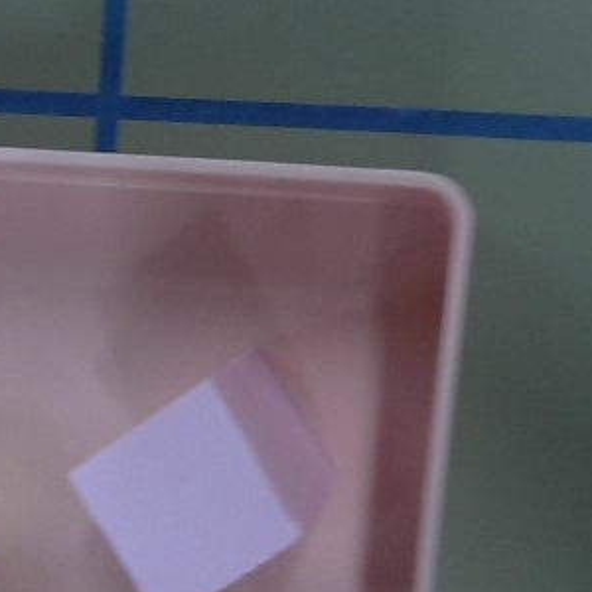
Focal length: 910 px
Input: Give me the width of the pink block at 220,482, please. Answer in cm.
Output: Looks like 8.2 cm.
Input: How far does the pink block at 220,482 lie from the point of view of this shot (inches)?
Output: Around 12.3 in.
